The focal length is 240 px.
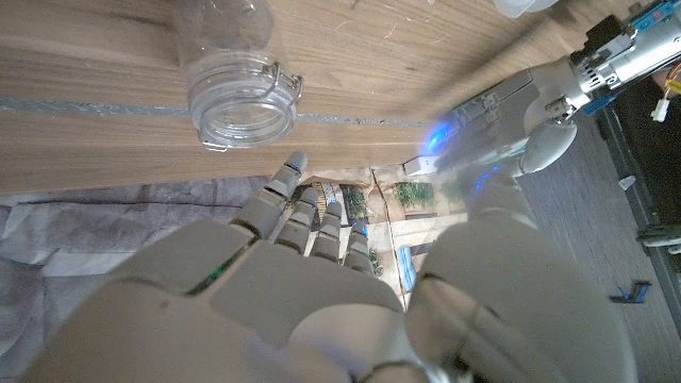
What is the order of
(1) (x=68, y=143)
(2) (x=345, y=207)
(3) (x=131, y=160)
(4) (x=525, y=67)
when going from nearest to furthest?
(1) (x=68, y=143) → (3) (x=131, y=160) → (4) (x=525, y=67) → (2) (x=345, y=207)

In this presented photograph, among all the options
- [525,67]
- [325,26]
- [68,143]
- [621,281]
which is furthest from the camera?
[621,281]

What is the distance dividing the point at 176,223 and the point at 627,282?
6.486 feet

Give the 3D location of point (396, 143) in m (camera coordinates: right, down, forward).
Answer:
(0.135, -0.137, 0.619)

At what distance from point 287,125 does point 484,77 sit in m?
0.375

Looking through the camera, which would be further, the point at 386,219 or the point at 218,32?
the point at 386,219

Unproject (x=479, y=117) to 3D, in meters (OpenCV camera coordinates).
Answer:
(0.252, -0.142, 0.445)

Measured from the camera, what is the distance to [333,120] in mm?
409

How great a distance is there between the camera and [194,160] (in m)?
0.412

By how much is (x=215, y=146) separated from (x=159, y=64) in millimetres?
95

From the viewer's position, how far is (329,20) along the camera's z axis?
0.220 meters

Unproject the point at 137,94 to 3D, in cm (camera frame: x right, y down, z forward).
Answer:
(-21.1, -10.0, 24.3)

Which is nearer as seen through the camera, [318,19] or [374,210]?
[318,19]

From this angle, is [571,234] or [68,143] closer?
[68,143]

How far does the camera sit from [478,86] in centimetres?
42.9

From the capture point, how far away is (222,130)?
0.179 meters

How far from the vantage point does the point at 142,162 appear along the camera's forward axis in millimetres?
374

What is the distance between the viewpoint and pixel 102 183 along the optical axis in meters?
0.408

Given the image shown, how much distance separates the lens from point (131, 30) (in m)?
0.183

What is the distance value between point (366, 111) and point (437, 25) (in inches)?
6.51

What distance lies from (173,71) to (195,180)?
1.050 ft

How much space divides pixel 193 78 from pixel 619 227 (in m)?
1.816

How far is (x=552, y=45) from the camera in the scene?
1.190ft
